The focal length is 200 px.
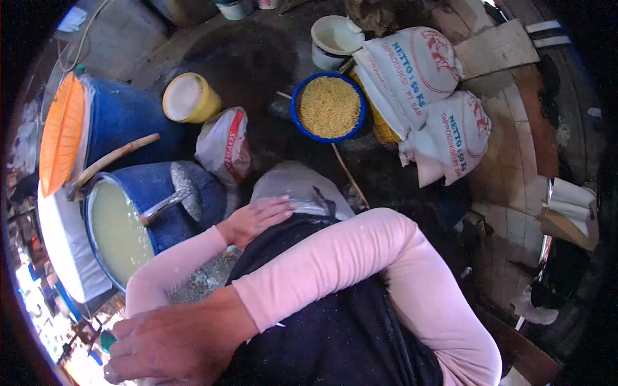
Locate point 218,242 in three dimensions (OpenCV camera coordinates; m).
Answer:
(-0.203, 0.101, 0.398)

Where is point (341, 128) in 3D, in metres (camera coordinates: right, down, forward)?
(0.197, -0.422, 1.154)

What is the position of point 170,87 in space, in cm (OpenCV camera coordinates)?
(-80.3, -63.9, 79.7)

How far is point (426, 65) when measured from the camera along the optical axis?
647mm

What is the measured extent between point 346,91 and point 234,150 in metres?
0.771

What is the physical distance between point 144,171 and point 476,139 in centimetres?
163.8

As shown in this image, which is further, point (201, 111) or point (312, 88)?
point (312, 88)

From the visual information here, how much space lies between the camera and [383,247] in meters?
0.207

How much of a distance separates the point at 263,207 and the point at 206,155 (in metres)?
0.818

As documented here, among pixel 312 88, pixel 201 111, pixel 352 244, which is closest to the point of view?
pixel 352 244

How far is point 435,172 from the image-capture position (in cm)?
105.9

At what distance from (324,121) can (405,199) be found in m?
0.902

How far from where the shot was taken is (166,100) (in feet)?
2.682

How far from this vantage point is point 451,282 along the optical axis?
18.0 centimetres

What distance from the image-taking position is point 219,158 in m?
1.049

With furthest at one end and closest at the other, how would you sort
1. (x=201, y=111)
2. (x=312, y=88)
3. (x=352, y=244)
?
(x=312, y=88) > (x=201, y=111) > (x=352, y=244)

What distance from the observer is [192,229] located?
0.820m

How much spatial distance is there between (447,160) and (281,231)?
1.032 metres

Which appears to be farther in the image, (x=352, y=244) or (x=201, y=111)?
(x=201, y=111)

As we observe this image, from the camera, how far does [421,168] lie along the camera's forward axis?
1127 millimetres

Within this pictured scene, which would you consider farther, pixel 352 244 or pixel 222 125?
pixel 222 125

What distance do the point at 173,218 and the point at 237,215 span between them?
416 mm

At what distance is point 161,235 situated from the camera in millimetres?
536
